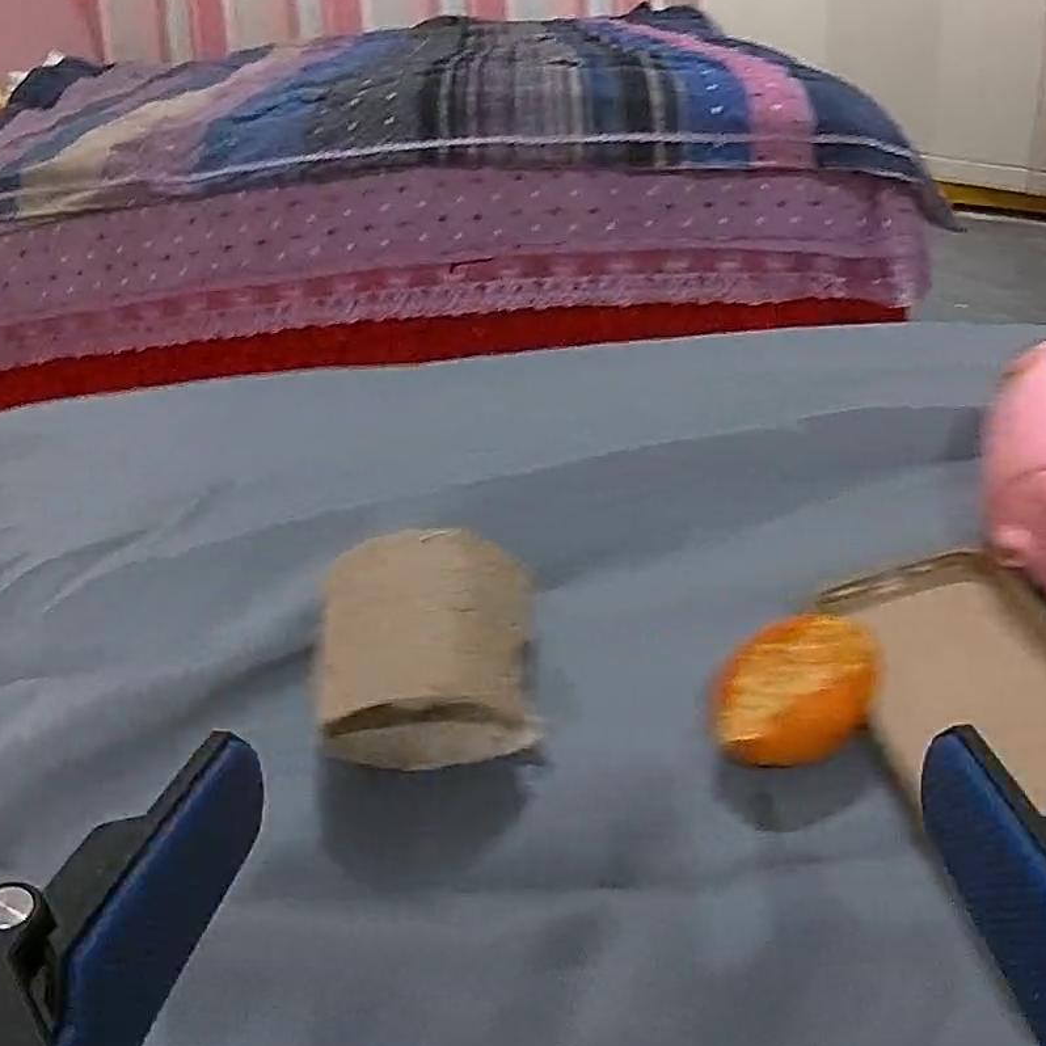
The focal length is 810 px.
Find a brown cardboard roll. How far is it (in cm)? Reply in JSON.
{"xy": [426, 653], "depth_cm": 18.3}
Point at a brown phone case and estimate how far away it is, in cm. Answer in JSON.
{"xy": [1020, 716], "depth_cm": 19.8}
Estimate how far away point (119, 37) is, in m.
2.285
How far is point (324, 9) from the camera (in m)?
2.375
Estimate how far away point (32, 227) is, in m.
0.924
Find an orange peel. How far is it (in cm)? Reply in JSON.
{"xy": [797, 690], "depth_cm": 18.7}
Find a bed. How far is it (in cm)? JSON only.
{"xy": [351, 205], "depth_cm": 97.6}
